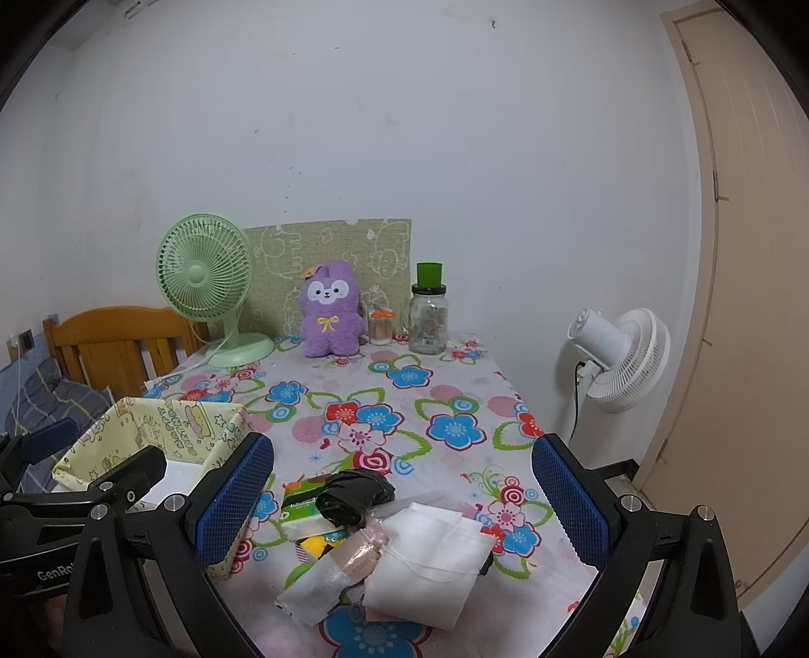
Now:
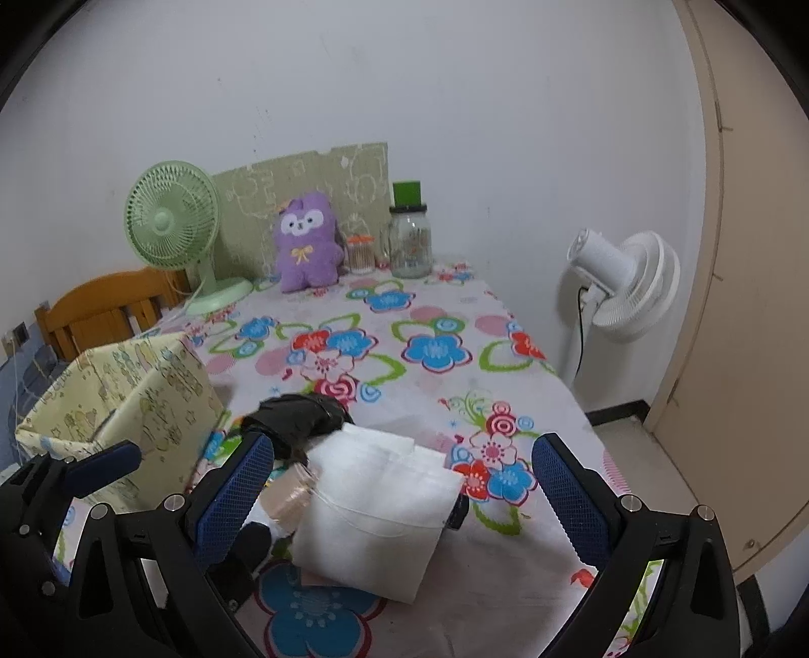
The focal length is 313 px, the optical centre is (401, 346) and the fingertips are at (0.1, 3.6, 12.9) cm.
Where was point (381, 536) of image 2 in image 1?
[437, 581]
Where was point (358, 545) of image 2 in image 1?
[419, 589]
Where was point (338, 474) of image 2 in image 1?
[410, 539]
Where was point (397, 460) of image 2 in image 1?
[453, 529]
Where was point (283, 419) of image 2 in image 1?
[355, 496]
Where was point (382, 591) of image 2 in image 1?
[432, 622]
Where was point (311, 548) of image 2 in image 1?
[382, 593]
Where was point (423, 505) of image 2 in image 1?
[467, 558]
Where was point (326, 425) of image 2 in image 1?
[381, 498]
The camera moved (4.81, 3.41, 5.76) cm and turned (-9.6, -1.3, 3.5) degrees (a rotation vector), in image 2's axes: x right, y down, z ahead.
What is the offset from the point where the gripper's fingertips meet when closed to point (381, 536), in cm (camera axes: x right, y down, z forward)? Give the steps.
Same point in image 1: (437, 581)
Lens distortion: too large to triangulate
Estimated depth: about 13.5 cm
Right of the camera: about -1.0 cm
Down from the camera: about 9.4 cm
Offset = (right, down, depth) - fingertips = (-1.0, 9.4, 13.5) - (0.1, 3.6, 12.9) = (-1.1, 5.8, 0.6) cm
Is that point where the fingertips would close? no
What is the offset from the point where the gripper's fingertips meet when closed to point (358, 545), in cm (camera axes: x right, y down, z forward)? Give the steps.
Same point in image 1: (419, 589)
Lens distortion: too large to triangulate
Estimated depth: about 13.3 cm
Right of the camera: about -2.2 cm
Down from the camera: about 10.0 cm
Offset = (right, down, depth) - fingertips = (-2.2, 10.0, 13.3) - (0.1, 3.6, 12.9) = (-2.3, 6.4, 0.4) cm
Is that point where the fingertips would close? no
